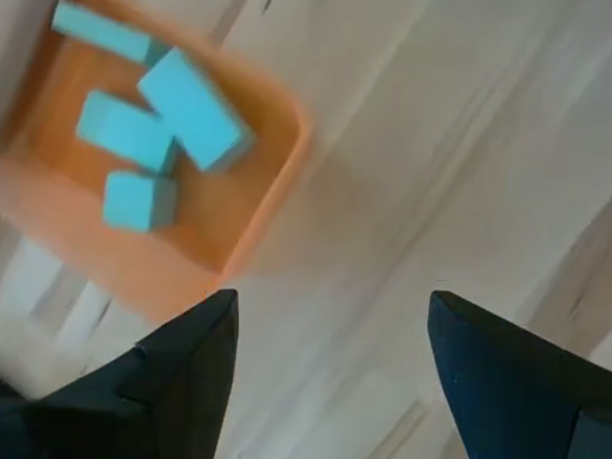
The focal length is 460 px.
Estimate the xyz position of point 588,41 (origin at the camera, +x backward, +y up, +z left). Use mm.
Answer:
(-229, 94, -141)

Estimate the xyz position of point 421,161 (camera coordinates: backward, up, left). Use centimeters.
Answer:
(-25.2, 3.7, -6.3)

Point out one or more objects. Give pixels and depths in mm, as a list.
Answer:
- orange bin (115,161): 287 mm

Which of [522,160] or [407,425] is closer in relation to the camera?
[522,160]

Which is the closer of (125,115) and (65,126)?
(125,115)

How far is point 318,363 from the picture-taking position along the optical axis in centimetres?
27.6

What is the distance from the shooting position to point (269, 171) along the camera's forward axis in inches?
10.59

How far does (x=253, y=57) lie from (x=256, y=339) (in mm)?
168

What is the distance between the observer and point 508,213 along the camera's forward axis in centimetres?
24.6

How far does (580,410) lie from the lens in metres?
0.060

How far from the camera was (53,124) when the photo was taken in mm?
291

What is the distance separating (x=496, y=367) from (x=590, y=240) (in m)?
0.198

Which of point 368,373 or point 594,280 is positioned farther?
point 368,373

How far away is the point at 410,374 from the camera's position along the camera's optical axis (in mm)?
266

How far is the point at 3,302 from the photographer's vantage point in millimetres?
318

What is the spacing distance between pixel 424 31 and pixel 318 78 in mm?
61

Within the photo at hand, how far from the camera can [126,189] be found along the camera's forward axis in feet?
0.832

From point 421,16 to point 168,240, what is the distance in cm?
19.5
